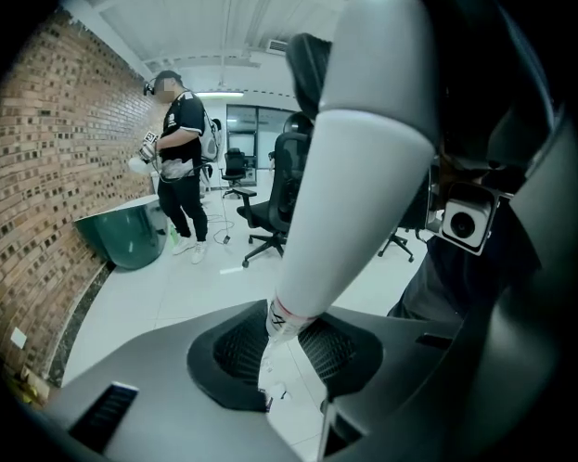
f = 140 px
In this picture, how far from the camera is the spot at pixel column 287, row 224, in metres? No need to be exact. Around 0.98 metres
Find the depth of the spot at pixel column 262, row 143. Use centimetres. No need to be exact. Around 429 centimetres
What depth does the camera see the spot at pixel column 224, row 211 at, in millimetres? Around 2368 millimetres
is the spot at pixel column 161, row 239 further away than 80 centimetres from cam Yep
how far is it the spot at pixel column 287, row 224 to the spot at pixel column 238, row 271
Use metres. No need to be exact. Around 0.60 metres
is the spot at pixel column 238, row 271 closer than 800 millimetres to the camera Nope
